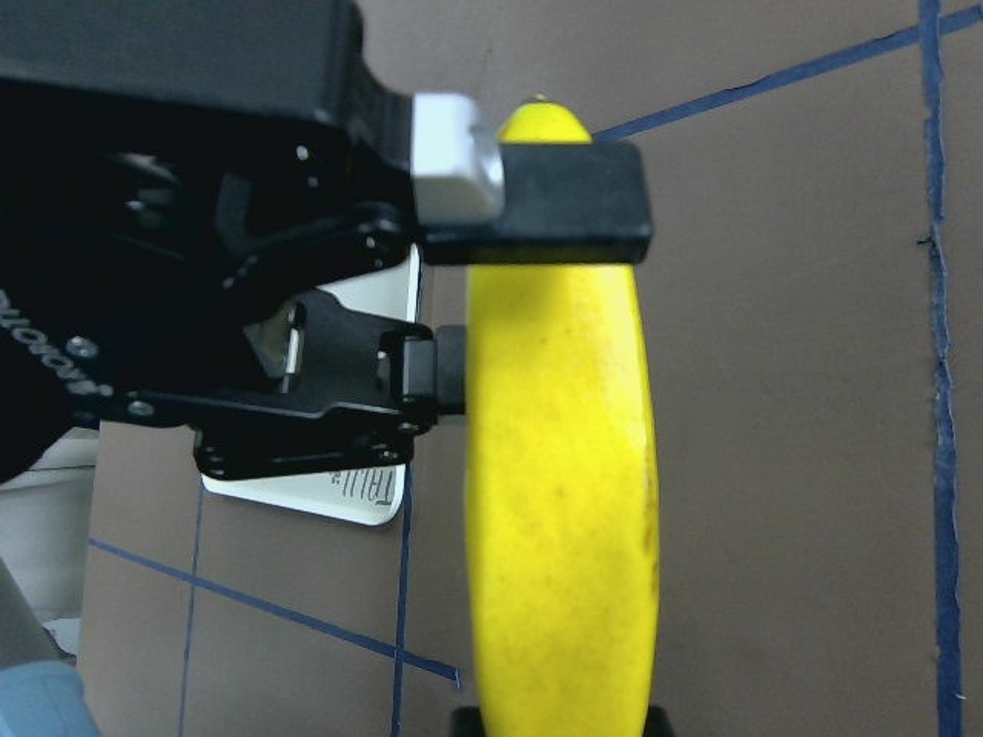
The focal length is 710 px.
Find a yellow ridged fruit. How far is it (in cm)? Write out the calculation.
Location: (561, 433)
Opposite edges: (467, 501), (656, 501)
Size in the image = 656 - 467 = 189 px
Physical size: about 3.8 cm
Distance from the camera = focal length * physical size / size in the image = 710 * 3.8 / 189 = 14.3 cm
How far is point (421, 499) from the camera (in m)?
0.598
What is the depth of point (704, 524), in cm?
42.1
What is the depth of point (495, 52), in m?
0.595
